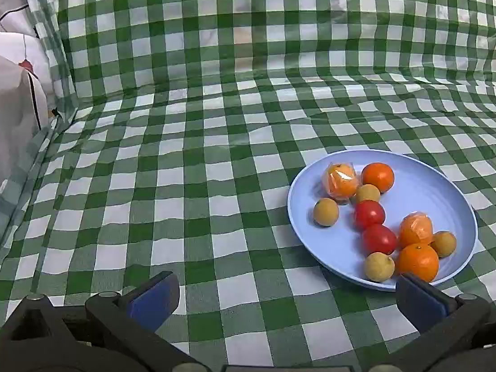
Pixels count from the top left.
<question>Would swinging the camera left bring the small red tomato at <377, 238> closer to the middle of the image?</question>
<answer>no</answer>
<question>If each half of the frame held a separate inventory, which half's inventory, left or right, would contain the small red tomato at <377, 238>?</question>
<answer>right</answer>
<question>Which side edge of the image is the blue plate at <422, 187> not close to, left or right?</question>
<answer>left</answer>
